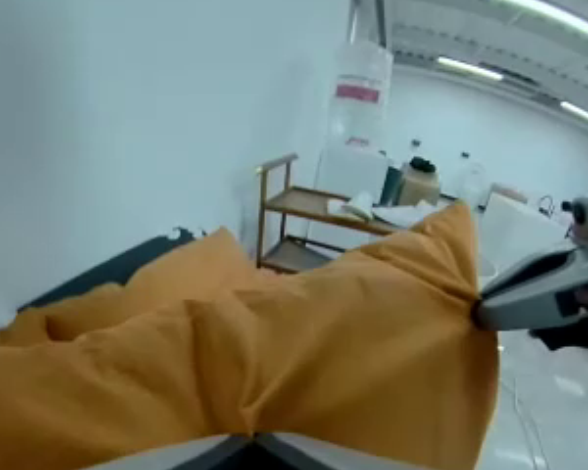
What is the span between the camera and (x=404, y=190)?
4369 millimetres

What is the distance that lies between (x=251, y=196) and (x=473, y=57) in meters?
5.446

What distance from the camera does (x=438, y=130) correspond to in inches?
212.13

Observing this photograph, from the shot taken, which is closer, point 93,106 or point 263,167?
point 93,106

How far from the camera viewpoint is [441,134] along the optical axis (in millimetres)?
5389

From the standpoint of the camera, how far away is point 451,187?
5.566m

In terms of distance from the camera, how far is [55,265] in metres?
0.385

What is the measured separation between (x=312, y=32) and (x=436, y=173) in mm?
3825

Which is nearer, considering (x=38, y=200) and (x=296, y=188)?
(x=38, y=200)

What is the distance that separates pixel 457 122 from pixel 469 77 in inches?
33.26

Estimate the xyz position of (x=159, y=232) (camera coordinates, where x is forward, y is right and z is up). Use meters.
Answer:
(0.644, -0.307, 0.014)

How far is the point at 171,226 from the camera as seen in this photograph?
0.685m

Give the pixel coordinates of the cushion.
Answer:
(212, 357)

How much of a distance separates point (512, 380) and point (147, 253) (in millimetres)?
1750

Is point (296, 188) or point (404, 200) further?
point (404, 200)

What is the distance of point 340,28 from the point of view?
190.3 cm

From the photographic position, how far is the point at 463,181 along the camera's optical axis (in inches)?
215.88

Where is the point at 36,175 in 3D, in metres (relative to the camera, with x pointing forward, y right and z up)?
(0.336, -0.361, 0.103)
